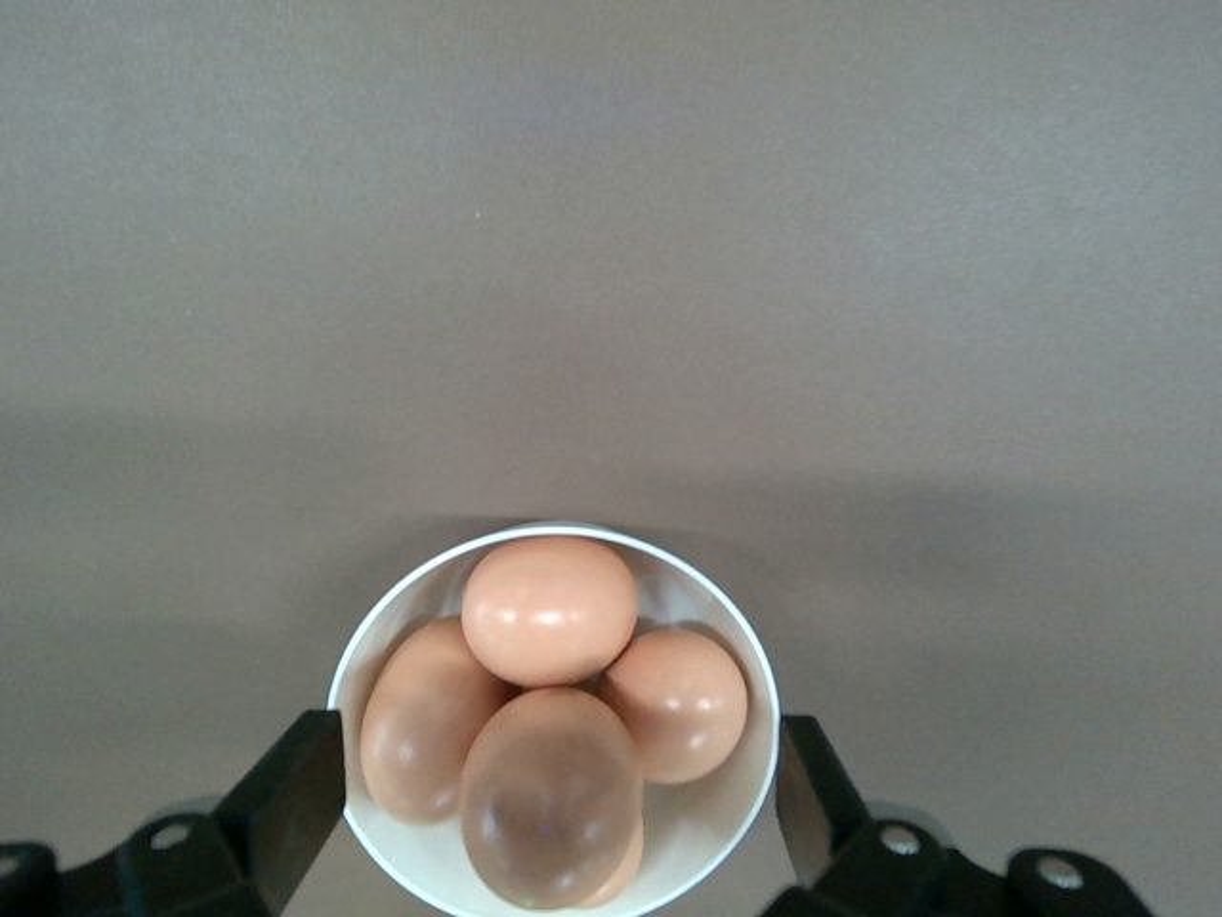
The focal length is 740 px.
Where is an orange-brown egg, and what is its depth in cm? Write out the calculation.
Location: (676, 688)
Edge pixels: (644, 637), (715, 765)
Apparent span = sqrt((715 - 644)^2 + (765 - 637)^2) = 146 px
Actual span: about 3.8 cm
Depth = focal length * actual span / apparent span = 740 * 3.8 / 146 = 19.3 cm
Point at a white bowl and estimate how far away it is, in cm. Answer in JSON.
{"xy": [697, 820], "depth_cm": 20.1}
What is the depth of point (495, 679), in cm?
19.8
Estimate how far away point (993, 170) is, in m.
0.211
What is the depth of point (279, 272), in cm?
20.6
